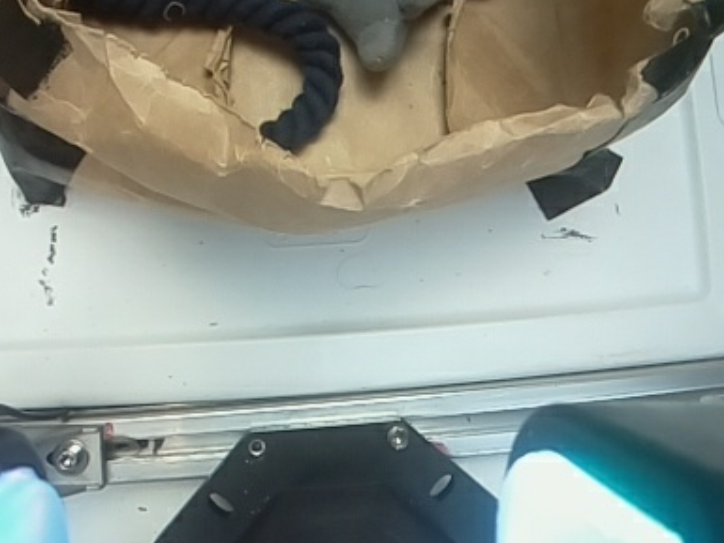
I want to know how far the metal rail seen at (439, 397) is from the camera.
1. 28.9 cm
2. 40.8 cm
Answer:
1
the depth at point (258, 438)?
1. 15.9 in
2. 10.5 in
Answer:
2
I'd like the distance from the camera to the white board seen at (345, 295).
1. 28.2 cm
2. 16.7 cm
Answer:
1
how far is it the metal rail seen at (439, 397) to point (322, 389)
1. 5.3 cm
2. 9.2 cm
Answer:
1
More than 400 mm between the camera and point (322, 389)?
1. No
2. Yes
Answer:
1
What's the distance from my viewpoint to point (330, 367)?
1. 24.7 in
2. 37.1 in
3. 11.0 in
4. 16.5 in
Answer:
3
